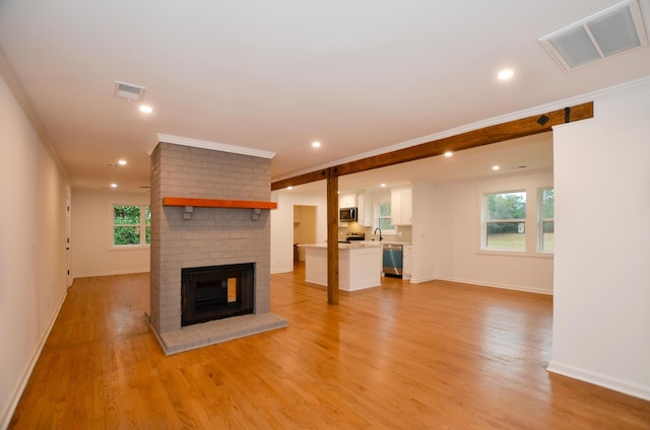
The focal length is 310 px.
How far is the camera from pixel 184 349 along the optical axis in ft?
11.4

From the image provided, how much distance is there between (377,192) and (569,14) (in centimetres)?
768

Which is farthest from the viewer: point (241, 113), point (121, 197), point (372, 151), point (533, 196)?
point (121, 197)

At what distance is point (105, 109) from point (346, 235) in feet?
25.4

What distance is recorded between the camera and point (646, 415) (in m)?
2.29

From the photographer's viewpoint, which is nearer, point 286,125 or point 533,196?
point 286,125

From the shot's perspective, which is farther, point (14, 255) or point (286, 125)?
point (286, 125)

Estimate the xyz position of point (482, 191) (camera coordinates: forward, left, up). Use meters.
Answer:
(7.21, -3.66, 0.55)

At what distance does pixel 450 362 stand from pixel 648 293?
1723 millimetres

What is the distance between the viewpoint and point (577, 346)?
9.32 feet

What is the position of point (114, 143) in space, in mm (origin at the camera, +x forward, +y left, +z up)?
(4176, 2829, 961)

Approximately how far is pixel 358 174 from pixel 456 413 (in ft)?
16.3

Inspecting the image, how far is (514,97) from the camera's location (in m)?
2.81

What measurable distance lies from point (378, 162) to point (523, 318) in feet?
10.4

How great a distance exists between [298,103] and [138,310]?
14.6ft

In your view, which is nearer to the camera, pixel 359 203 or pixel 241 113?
pixel 241 113

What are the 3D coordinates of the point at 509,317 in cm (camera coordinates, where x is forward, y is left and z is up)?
(467, -277, -155)

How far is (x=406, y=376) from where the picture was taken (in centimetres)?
286

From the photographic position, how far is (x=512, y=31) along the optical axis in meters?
1.86

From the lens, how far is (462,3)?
1.62 metres

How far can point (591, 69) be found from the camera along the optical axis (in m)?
2.30

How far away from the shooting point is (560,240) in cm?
295

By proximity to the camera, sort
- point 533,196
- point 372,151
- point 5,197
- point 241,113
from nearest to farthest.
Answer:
point 5,197 → point 241,113 → point 372,151 → point 533,196
